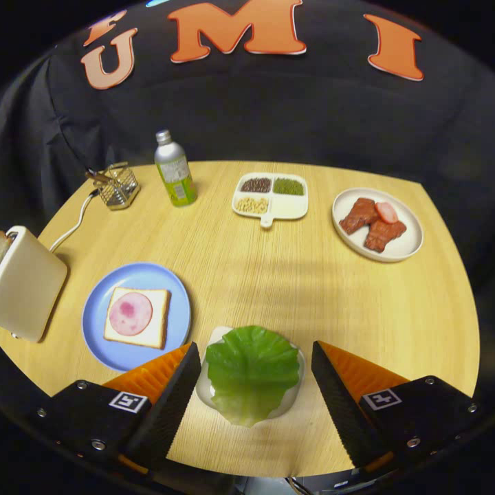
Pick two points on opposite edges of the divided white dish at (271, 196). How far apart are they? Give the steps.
True size ≈ 16.3 cm
Opposite edges: (232, 200), (308, 200)
Size in pixels = 308 − 232 = 76 px
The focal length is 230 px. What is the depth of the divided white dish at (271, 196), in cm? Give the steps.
Depth = focal length × true size / size in pixels = 230 × 16.3 / 76 = 49.3 cm
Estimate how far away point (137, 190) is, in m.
0.541
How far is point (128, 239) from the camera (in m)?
0.440
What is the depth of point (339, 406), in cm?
7.9
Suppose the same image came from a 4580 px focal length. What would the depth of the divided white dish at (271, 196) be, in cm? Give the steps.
Depth = focal length × true size / size in pixels = 4580 × 16.3 / 76 = 982.3 cm
